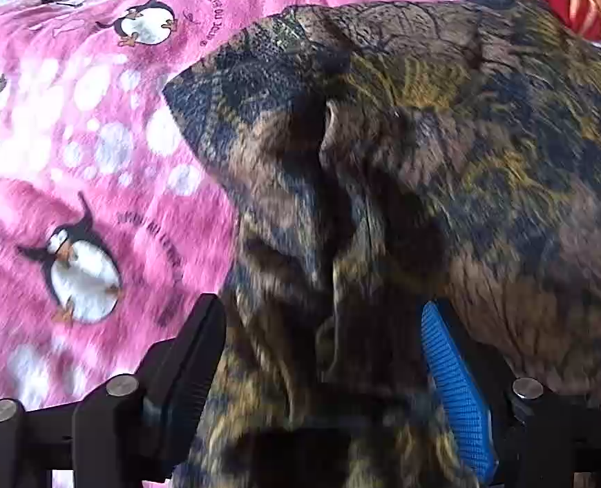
What's the depth to the point at (539, 247)?
160 mm from the camera.
What distance separates the point at (377, 95) from the pink penguin blanket seen at (38, 112)?
About 164 mm.
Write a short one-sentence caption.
A gripper reaches over camouflage-patterned fabric lying on a bright printed blanket.
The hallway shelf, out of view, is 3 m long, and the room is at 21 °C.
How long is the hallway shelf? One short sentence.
The hallway shelf is 3 m long.
Next: the point at (597, 23) or the pink penguin blanket seen at (38, 112), which is closer to the camera?
It looks like the pink penguin blanket seen at (38, 112) is nearer.
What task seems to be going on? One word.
Folding
Depth check: is the point at (500, 441) in front of the point at (325, 123) from the camera's point of view? Yes or no?
Yes
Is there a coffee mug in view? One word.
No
